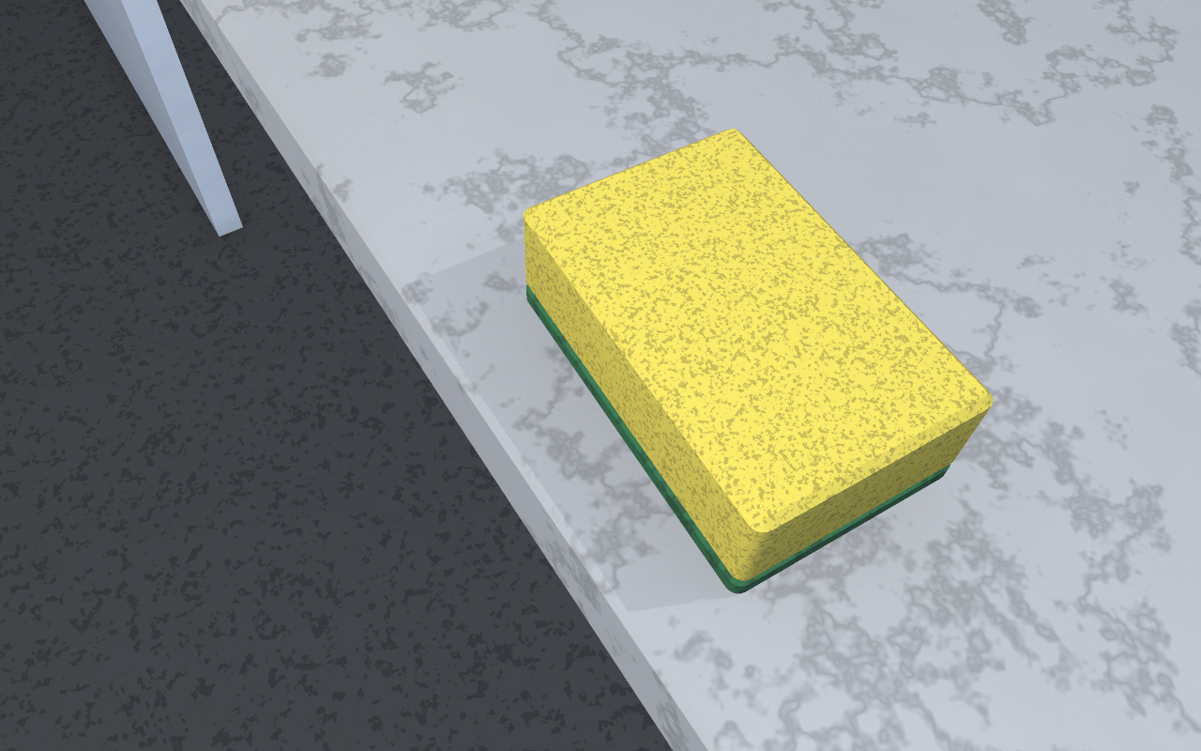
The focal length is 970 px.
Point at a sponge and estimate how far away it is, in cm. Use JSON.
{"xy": [745, 353], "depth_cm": 20.1}
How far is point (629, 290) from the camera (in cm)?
20.9
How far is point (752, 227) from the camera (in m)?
0.221
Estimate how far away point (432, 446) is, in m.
1.146
